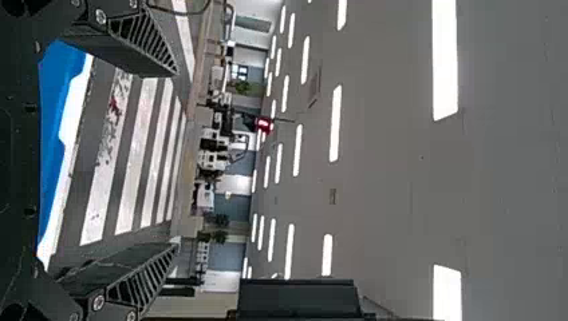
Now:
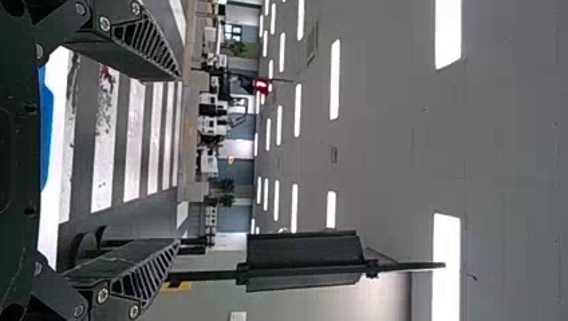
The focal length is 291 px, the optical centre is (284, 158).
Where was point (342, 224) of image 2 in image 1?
[338, 270]
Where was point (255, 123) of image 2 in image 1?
[254, 160]
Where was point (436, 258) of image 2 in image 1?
[436, 315]
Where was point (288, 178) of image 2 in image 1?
[285, 217]
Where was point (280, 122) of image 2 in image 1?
[280, 160]
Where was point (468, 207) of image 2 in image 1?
[468, 263]
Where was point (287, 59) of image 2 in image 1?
[289, 100]
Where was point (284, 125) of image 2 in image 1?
[284, 163]
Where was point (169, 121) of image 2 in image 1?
[170, 153]
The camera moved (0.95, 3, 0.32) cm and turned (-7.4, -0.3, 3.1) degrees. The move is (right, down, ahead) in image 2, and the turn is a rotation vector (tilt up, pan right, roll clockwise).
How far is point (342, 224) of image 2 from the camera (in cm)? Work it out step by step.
Match in image 1: (338, 270)
Lens distortion: small
With the camera's turn undone = (338, 270) rotated by (7.4, 0.3, -3.1) degrees = (342, 226)
Parallax in y = 226 - 224 = 2 px, too small to triangulate
Depth ≈ 408.4 cm
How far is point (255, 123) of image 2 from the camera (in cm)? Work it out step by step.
Match in image 1: (254, 160)
Lens distortion: small
With the camera's turn undone = (254, 160) rotated by (7.4, 0.3, -3.1) degrees = (254, 124)
Parallax in x = 254 - 255 = -1 px, too small to triangulate
Depth ≈ 1207.3 cm
